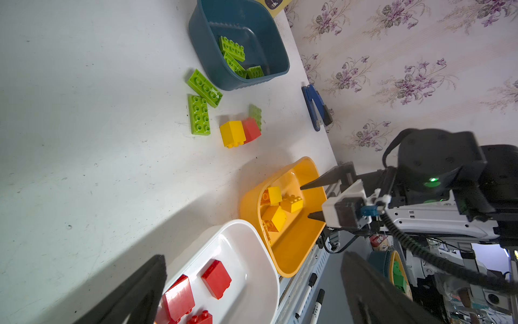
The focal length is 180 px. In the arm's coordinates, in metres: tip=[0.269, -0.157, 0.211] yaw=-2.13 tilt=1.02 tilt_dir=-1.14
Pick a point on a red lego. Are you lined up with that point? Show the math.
Red lego: at (216, 279)
Where the gripper would land if lowered vertically: (149, 242)
Error right in the picture ≈ 0.098 m
Error up in the picture ≈ -0.054 m
Picture right, in the arm's axes = (cos(yaw), sin(yaw)) = (cos(-2.13), sin(-2.13)) = (-0.531, -0.848)
Picture up, in the arm's axes = (-sin(yaw), cos(yaw)) = (0.848, -0.531)
Move = error right * picture right + error up * picture up = 0.098 * (-0.531, -0.848) + (-0.054) * (0.848, -0.531) = (-0.098, -0.054) m
Target = tip + move = (0.269, -0.157) + (-0.098, -0.054) = (0.171, -0.211) m
Distance to move = sqrt((-0.098)^2 + (-0.054)^2) = 0.112 m
Lined up (within 0.02 m)? 0.112 >= 0.02, so no
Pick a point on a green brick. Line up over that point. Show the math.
Green brick: at (198, 111)
Where the gripper would land if lowered vertically: (149, 242)
Error right in the picture ≈ 0.043 m
Error up in the picture ≈ 0.193 m
Picture right, in the arm's axes = (cos(yaw), sin(yaw)) = (cos(-2.13), sin(-2.13)) = (-0.531, -0.848)
Picture up, in the arm's axes = (-sin(yaw), cos(yaw)) = (0.848, -0.531)
Move = error right * picture right + error up * picture up = 0.043 * (-0.531, -0.848) + 0.193 * (0.848, -0.531) = (0.141, -0.139) m
Target = tip + move = (0.269, -0.157) + (0.141, -0.139) = (0.410, -0.296) m
Distance to move = sqrt(0.141^2 + (-0.139)^2) = 0.198 m
Lined up before the move (within 0.02 m)? 0.198 >= 0.02, so no
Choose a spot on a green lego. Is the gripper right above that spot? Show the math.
Green lego: at (198, 82)
Where the gripper would land if lowered vertically: (149, 242)
Error right in the picture ≈ 0.038 m
Error up in the picture ≈ 0.248 m
Picture right, in the arm's axes = (cos(yaw), sin(yaw)) = (cos(-2.13), sin(-2.13)) = (-0.531, -0.848)
Picture up, in the arm's axes = (-sin(yaw), cos(yaw)) = (0.848, -0.531)
Move = error right * picture right + error up * picture up = 0.038 * (-0.531, -0.848) + 0.248 * (0.848, -0.531) = (0.190, -0.164) m
Target = tip + move = (0.269, -0.157) + (0.190, -0.164) = (0.459, -0.321) m
Distance to move = sqrt(0.190^2 + (-0.164)^2) = 0.251 m
Lined up (within 0.02 m)? 0.251 >= 0.02, so no
